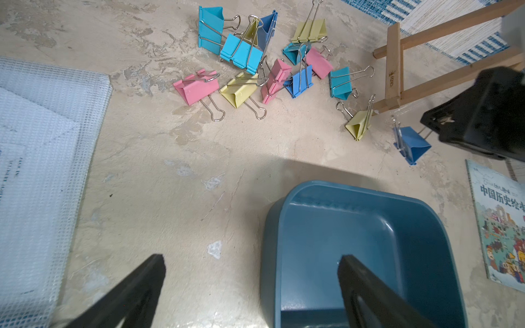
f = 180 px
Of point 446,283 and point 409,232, point 446,283 is higher.
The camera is 22 cm above the tabletop.
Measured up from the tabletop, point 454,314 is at 5 cm.
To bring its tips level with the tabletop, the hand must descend 12 cm.
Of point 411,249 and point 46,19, point 46,19 is lower.
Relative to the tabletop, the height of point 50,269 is 0 cm.
